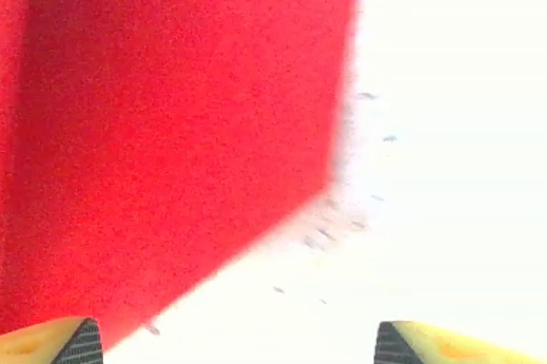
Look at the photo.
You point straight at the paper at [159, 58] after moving 20 millimetres to the left and 28 millimetres up.
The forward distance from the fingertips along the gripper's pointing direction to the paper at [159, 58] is 67 millimetres.
